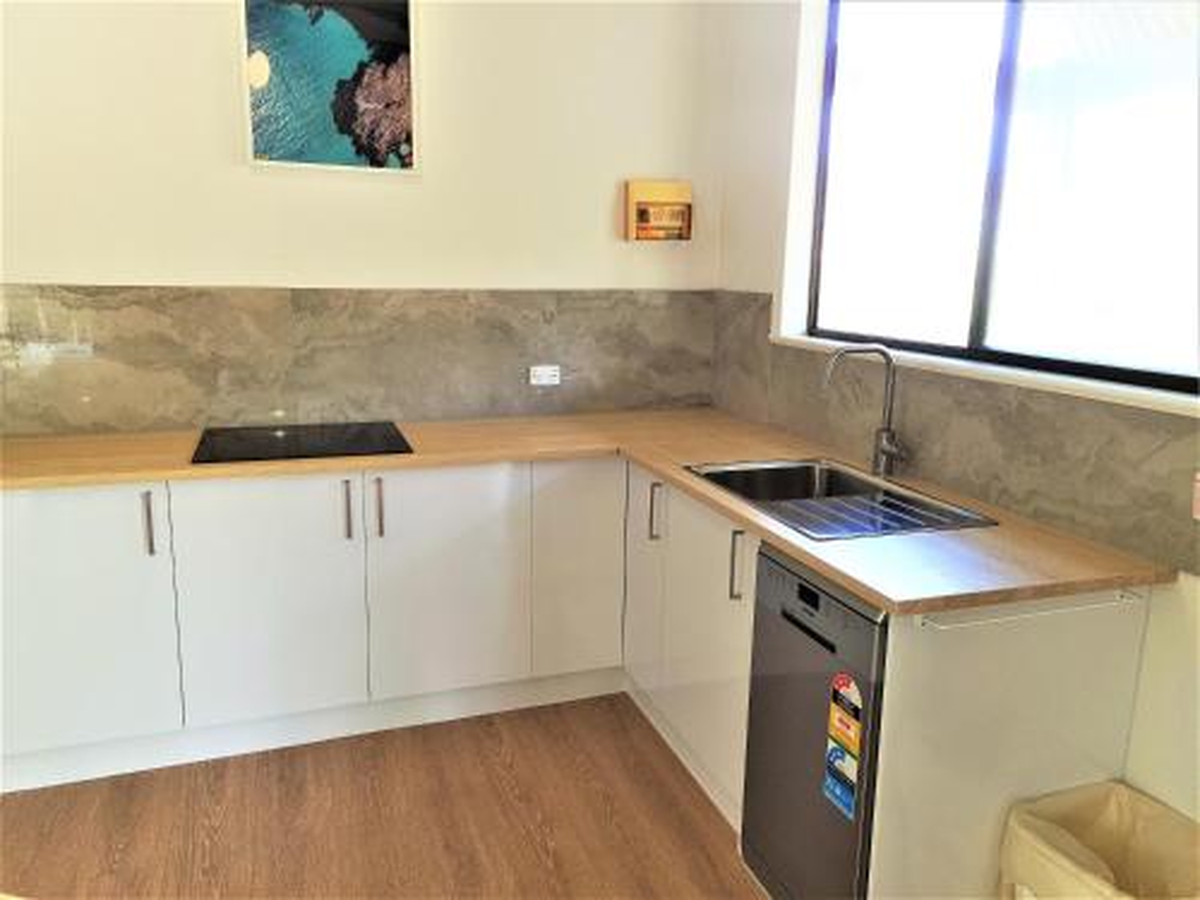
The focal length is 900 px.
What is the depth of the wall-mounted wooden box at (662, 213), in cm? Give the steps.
Endpoints: (624, 210), (692, 210)
Actual size ≈ 24.5 cm
Size in pixels = 692 - 624 = 68 px
Depth = focal length * actual size / size in pixels = 900 * 24.5 / 68 = 324.3 cm
